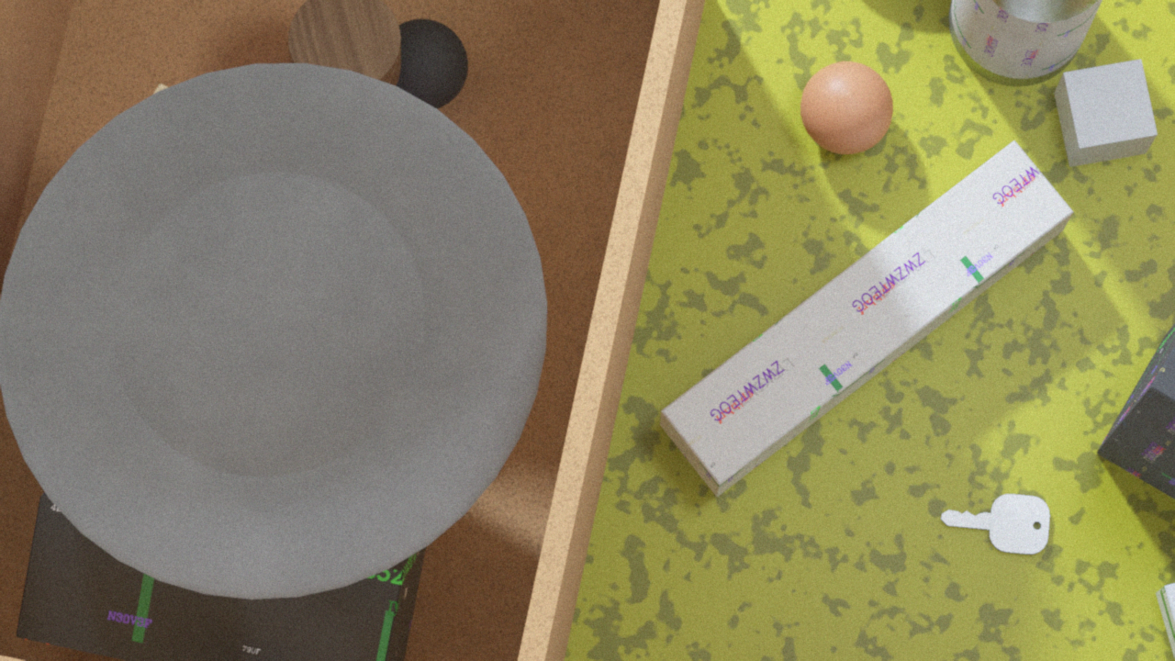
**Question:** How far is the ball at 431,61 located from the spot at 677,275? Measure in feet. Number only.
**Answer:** 0.5

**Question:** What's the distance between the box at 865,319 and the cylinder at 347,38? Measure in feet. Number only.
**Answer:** 0.9

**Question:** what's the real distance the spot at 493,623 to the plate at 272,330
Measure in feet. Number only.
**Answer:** 0.8

